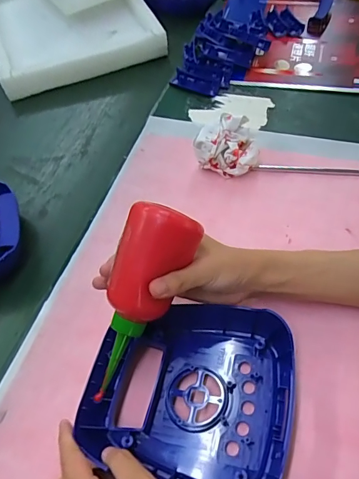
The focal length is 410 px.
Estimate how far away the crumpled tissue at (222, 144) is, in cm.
53.3
